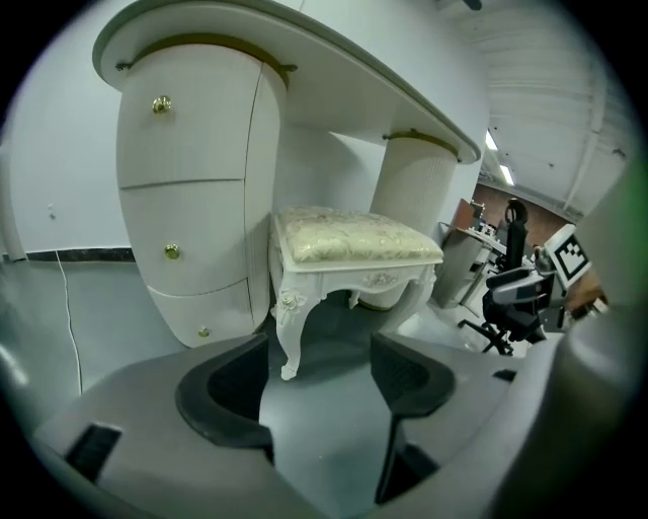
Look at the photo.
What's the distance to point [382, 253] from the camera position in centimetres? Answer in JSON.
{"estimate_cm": 23.3}
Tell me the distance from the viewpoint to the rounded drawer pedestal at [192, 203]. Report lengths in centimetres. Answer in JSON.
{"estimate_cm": 19.3}
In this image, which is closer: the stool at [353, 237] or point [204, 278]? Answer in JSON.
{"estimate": "stool at [353, 237]"}
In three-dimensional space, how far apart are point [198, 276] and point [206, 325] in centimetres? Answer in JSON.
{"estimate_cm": 15.0}
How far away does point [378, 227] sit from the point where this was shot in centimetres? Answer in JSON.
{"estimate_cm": 29.1}
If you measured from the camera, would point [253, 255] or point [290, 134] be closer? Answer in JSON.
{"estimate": "point [253, 255]"}
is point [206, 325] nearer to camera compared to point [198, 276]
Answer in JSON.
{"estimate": false}
